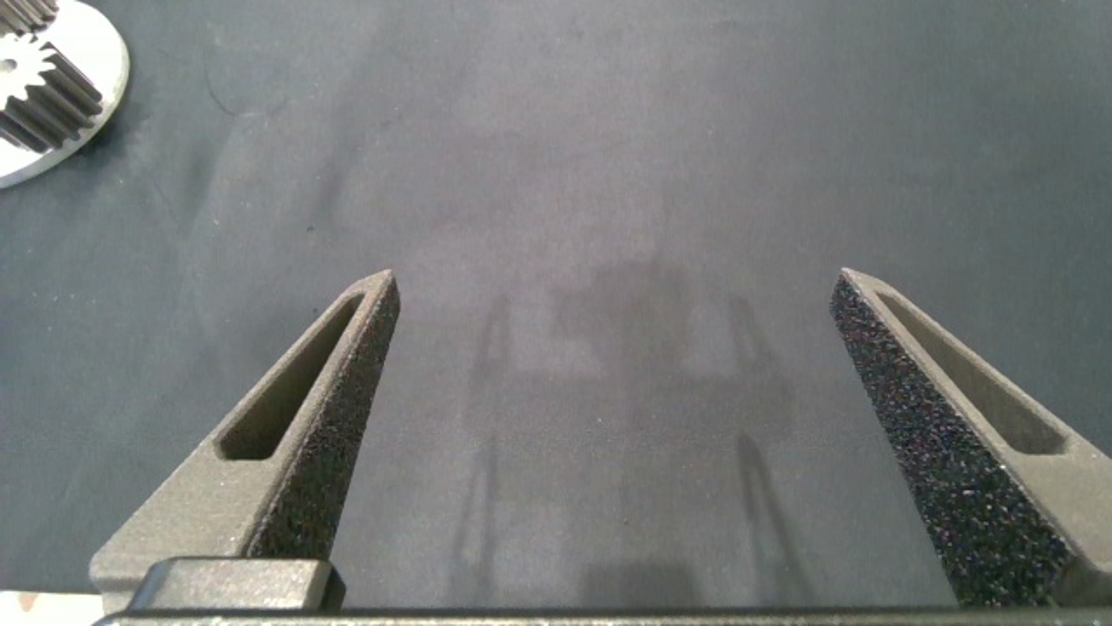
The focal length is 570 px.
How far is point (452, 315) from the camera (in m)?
0.252
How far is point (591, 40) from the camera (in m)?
0.312
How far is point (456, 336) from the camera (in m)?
0.248
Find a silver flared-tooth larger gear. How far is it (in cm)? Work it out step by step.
Position in the image: (47, 94)
Edges: (51, 46), (51, 148)
Apparent size = 148 - 46 = 102 px
Real size ≈ 5.2 cm
Depth = focal length * real size / apparent size = 570 * 5.2 / 102 = 29.1 cm
